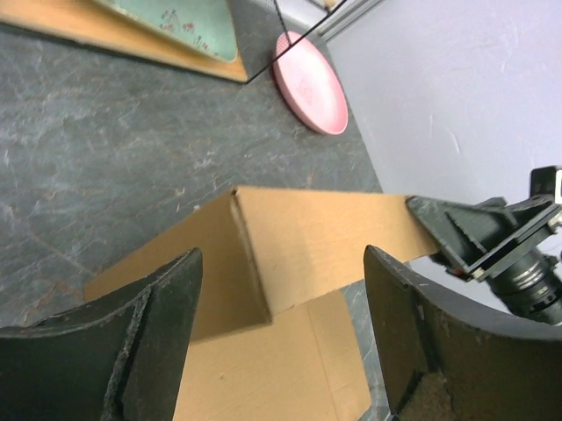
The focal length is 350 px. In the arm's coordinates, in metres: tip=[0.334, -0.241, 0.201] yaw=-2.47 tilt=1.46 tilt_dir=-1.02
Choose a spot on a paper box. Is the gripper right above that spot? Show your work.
Paper box: at (279, 249)
Spot straight below the gripper: (267, 260)
Gap right in the picture ~ 0.008 m
Gap up in the picture ~ 0.008 m
Picture right, in the arm's axes = (cos(yaw), sin(yaw)) = (cos(-2.47), sin(-2.47)) = (-0.783, -0.622)
Picture up, in the arm's axes = (-sin(yaw), cos(yaw)) = (0.622, -0.783)
Move = gap right * picture right + gap up * picture up = 0.008 * (-0.783, -0.622) + 0.008 * (0.622, -0.783) = (-0.001, -0.011) m
Target = tip + move = (0.334, -0.241) + (-0.001, -0.011) = (0.333, -0.252) m
Length of the move = sqrt((-0.001)**2 + (-0.011)**2) = 0.011 m
Lined up (within 0.02 m)? 0.011 < 0.02, so yes
